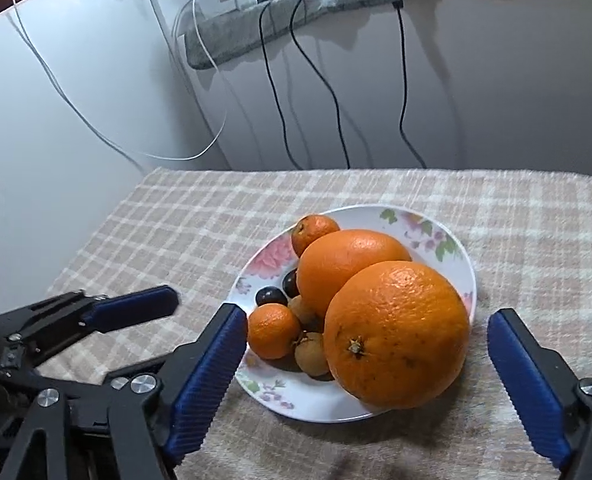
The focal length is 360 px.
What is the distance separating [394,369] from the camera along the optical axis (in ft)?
0.47

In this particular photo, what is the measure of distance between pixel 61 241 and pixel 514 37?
71.0 centimetres

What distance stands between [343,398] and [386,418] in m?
0.03

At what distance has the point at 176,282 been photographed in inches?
14.58

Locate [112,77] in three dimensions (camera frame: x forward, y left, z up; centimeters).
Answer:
(53.3, 33.1, 26.8)

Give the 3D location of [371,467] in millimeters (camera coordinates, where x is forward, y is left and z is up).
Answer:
(178, -37, -132)

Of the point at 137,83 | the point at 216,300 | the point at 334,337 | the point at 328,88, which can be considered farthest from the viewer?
the point at 137,83

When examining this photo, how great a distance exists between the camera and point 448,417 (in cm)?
18.0

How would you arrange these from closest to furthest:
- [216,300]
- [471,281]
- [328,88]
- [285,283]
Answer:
1. [471,281]
2. [285,283]
3. [216,300]
4. [328,88]

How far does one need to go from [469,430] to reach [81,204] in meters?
0.60

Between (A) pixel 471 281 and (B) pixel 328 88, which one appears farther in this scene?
(B) pixel 328 88

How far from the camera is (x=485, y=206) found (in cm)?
28.7

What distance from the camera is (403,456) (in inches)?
6.89

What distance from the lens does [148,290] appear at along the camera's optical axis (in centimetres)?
19.9

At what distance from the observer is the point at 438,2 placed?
0.36m

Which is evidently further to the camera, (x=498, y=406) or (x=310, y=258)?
(x=310, y=258)

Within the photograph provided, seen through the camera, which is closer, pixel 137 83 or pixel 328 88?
pixel 328 88

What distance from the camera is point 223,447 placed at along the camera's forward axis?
0.22 meters

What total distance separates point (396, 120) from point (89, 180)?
1.665 ft

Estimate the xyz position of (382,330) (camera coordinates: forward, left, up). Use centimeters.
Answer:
(14.6, -3.5, -3.8)

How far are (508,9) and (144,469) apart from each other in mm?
497

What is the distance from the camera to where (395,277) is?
0.16 meters

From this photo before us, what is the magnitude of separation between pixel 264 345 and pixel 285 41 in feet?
1.53
